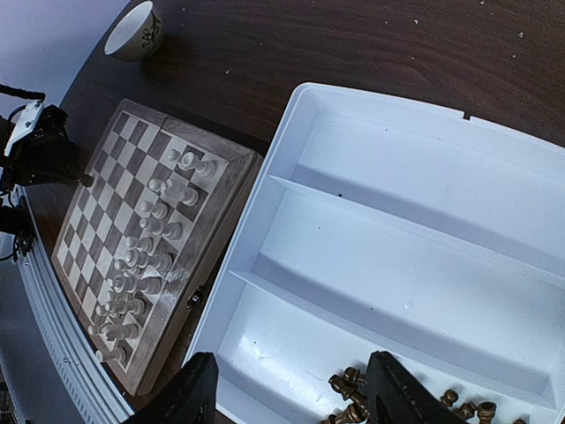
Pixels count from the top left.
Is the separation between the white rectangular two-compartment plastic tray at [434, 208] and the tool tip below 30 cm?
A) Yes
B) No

A) Yes

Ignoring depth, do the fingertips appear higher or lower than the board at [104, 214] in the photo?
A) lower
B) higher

A) lower

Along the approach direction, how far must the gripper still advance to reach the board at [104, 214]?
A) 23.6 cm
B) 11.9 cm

A) 23.6 cm

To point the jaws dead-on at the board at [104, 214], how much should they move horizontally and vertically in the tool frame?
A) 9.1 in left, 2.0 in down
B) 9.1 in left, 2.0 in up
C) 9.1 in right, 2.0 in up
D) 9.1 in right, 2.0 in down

A) 9.1 in left, 2.0 in down

